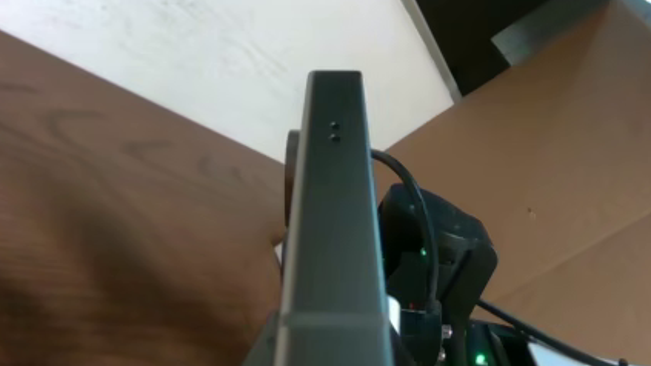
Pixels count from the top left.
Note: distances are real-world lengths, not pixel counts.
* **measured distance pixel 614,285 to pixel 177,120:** 0.787 metres.
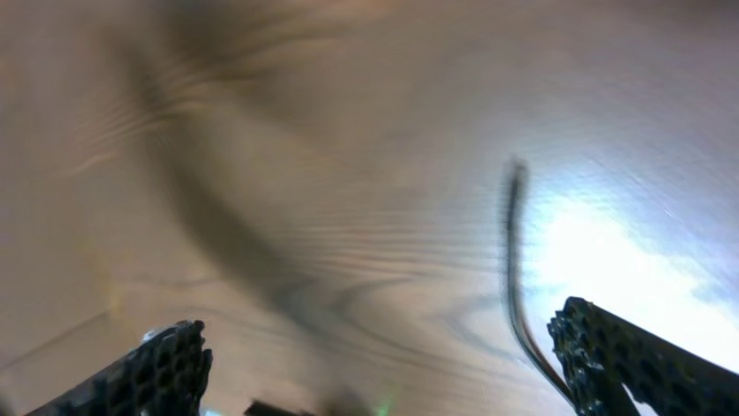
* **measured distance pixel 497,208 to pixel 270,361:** 0.352 metres.
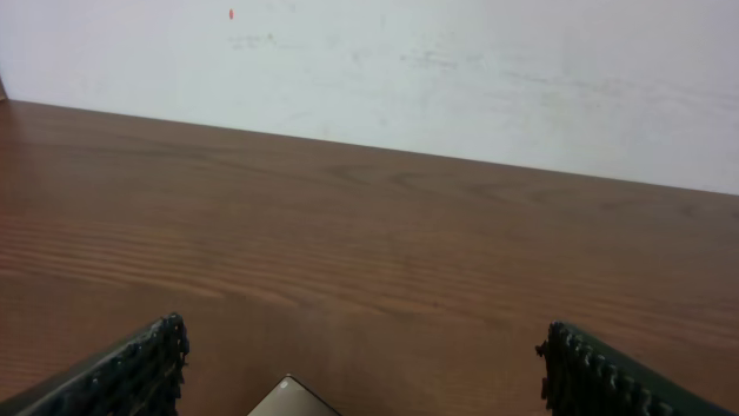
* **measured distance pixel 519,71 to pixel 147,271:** 0.540 metres.
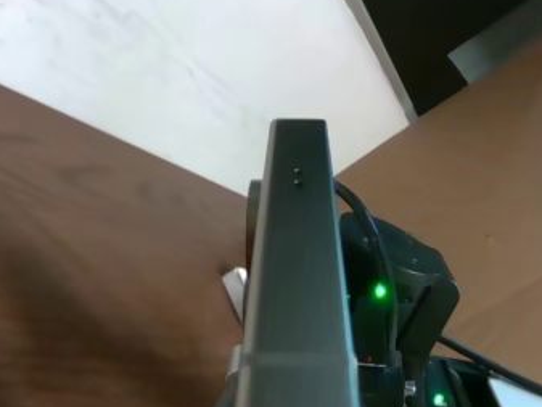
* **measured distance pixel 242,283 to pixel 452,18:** 0.599 metres.
